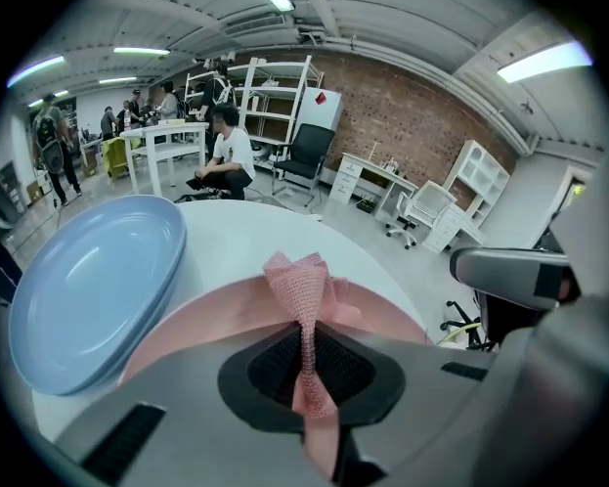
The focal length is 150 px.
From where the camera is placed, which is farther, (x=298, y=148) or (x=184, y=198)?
(x=298, y=148)

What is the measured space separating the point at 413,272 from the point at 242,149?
2078mm

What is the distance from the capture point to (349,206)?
226.2cm

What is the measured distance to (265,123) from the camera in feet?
7.885

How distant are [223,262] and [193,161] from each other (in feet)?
10.918

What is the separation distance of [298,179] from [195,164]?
1.911 metres

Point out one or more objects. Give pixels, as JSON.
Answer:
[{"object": "pink plate", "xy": [210, 313]}, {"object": "cloth", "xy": [301, 288]}, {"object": "blue plate", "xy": [82, 280]}]

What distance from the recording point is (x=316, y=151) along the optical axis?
5.543ft

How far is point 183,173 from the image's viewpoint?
5.902 ft

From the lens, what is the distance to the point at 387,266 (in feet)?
4.501

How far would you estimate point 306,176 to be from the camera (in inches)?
60.23

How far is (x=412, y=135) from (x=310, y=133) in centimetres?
168.8

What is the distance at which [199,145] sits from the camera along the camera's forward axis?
1044mm

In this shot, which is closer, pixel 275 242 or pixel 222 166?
pixel 275 242

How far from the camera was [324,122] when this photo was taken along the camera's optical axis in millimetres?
1724

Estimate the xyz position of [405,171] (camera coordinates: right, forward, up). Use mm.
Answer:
(1706, 2105, 1236)

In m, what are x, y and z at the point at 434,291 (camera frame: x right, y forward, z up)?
(1.416, 1.257, -0.516)
